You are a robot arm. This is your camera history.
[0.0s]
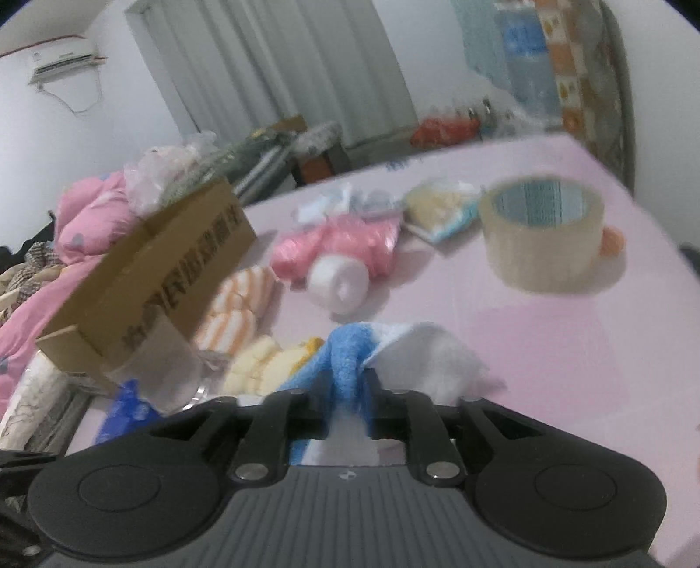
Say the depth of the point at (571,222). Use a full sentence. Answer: The distance between the lens and the point at (571,222) is 0.175 metres.
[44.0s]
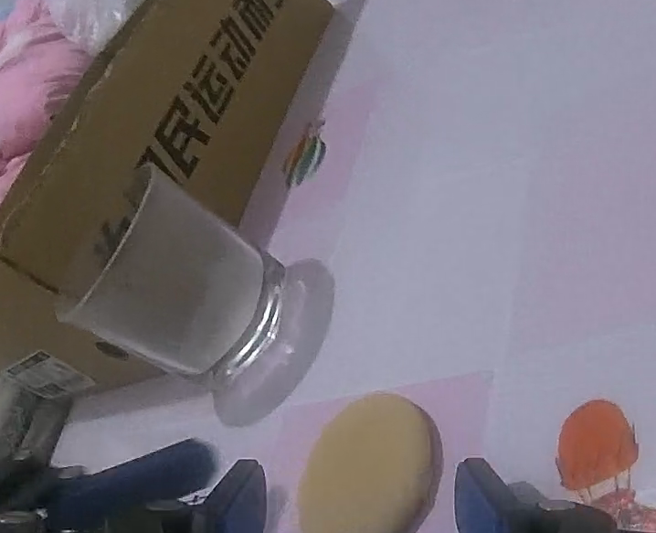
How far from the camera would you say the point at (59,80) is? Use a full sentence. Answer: In this image, the depth of the point at (59,80) is roughly 0.816 metres.
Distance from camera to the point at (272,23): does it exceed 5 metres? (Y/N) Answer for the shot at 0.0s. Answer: N
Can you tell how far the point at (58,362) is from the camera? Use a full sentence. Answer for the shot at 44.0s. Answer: The photo places the point at (58,362) at a depth of 0.390 metres.
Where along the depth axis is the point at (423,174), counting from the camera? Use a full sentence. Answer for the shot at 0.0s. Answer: The point at (423,174) sits 0.430 metres from the camera.
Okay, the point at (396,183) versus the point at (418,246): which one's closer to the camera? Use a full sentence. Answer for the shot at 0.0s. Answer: Checking the point at (396,183) against the point at (418,246), the one with less depth is the point at (418,246).
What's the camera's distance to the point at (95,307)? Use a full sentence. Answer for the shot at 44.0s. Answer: The photo places the point at (95,307) at a depth of 0.252 metres.
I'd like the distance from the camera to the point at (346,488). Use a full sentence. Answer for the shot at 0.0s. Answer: From the lens, the point at (346,488) is about 0.049 metres away.
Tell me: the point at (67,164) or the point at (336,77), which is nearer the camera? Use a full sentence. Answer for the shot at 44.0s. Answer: The nearer to the camera, of the point at (67,164) and the point at (336,77), is the point at (67,164).
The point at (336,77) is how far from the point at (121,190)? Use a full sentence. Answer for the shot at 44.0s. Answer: The point at (336,77) lies at a distance from the point at (121,190) of about 0.149 metres.
